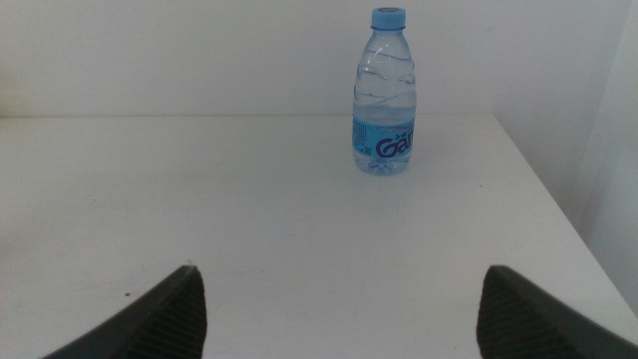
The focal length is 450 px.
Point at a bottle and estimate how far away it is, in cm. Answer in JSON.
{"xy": [384, 104], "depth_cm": 44.2}
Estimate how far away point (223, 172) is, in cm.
49.8
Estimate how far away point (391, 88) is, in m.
0.437
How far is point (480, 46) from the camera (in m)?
0.574
